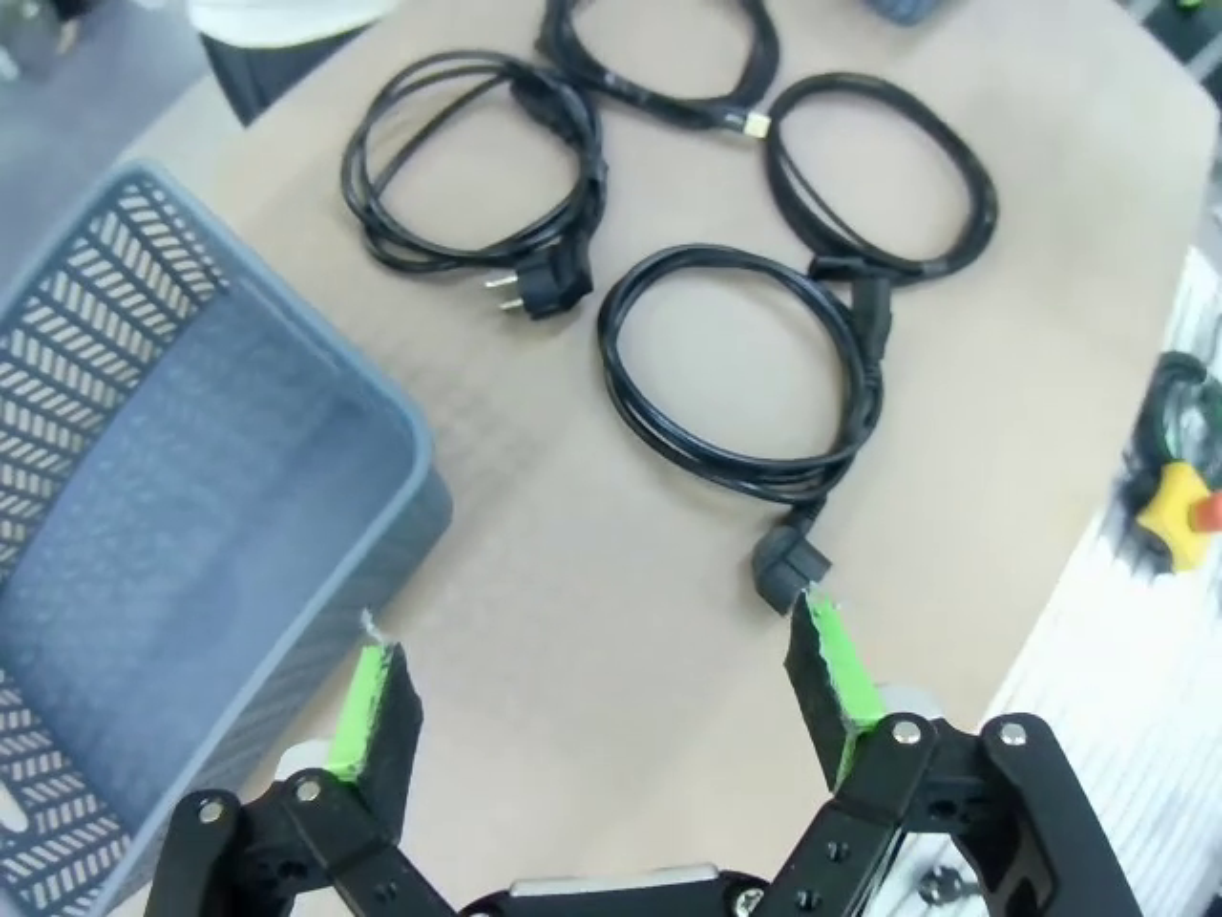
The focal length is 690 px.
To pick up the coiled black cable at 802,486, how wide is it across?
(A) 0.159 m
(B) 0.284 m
(A)
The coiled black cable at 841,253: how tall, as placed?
0.017 m
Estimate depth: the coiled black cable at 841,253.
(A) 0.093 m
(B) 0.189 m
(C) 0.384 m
(C)
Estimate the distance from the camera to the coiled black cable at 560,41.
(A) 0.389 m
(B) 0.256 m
(A)
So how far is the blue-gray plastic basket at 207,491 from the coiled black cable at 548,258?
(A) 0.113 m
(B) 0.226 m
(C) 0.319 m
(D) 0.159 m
(B)
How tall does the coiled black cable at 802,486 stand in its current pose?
0.017 m
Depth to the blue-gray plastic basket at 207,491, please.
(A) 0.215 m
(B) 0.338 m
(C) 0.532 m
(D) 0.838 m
(B)
